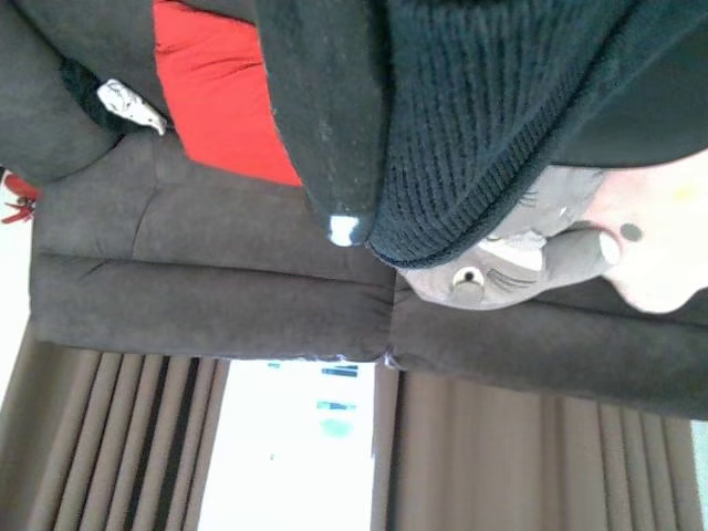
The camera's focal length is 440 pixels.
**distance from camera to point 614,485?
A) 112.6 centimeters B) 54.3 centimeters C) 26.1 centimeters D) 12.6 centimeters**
A

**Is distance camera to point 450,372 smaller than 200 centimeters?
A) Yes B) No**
A

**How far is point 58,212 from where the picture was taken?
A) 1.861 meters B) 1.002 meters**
B

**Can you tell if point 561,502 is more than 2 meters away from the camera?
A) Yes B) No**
B

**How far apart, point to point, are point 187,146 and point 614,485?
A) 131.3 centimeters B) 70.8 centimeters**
A

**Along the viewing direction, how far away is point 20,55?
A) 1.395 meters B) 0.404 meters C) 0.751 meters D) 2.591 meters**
C

